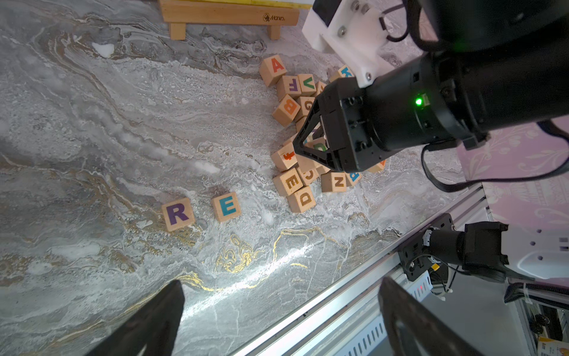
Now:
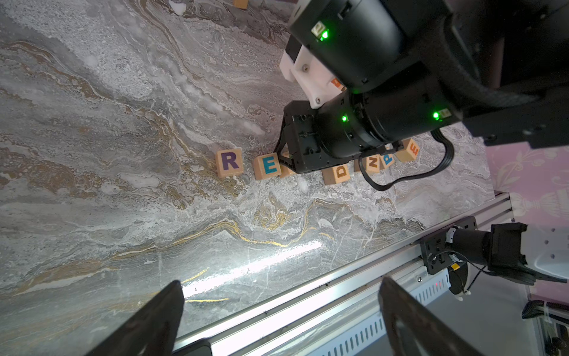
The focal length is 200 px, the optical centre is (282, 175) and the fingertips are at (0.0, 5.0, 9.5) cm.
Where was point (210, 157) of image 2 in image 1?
[158, 209]
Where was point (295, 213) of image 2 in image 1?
[261, 249]
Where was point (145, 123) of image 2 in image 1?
[76, 186]
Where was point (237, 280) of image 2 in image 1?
[203, 335]
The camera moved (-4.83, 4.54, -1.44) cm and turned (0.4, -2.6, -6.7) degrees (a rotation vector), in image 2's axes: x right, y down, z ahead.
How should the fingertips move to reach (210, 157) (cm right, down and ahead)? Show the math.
In image 1: (158, 209)
Lens distortion: small
Without the rotation = (158, 209) rotated by (-0.4, 2.6, 6.7) degrees = (167, 196)
Disparity in x = 167 - 210 = -43 px
Pixels from centre = 167 - 282 = -115 px
Depth = (focal length * move right - pixels from centre * move ahead) / disparity = (200 * (-4.83) - (-115) * (-1.44)) / (-43) = (-966 - 165.6) / (-43) = -1131.6 / (-43) = 26.3 cm
Right of the camera ≈ -9.5 cm
Down from the camera ≈ -2.1 cm
From the fingertips = (right, down, depth) - fingertips = (-9.5, -2.1, 26.3) - (0.0, 5.0, 9.5) = (-9.5, -7.1, 16.8) cm
Between the fingers? no
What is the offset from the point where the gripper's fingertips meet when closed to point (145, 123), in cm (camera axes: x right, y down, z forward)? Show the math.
In image 1: (76, 186)
Lens distortion: small
Without the rotation = (76, 186) rotated by (-0.4, 2.6, 6.7) degrees = (94, 164)
Disparity in x = 94 - 145 = -51 px
Pixels from centre = 94 - 282 = -188 px
Depth = (focal length * move right - pixels from centre * move ahead) / disparity = (200 * (-4.83) - (-188) * (-1.44)) / (-51) = (-966 - 270.72) / (-51) = -1236.72 / (-51) = 24.2 cm
Right of the camera ≈ -16.6 cm
Down from the camera ≈ -5.9 cm
From the fingertips = (right, down, depth) - fingertips = (-16.6, -5.9, 24.2) - (0.0, 5.0, 9.5) = (-16.6, -10.9, 14.7) cm
Between the fingers? no
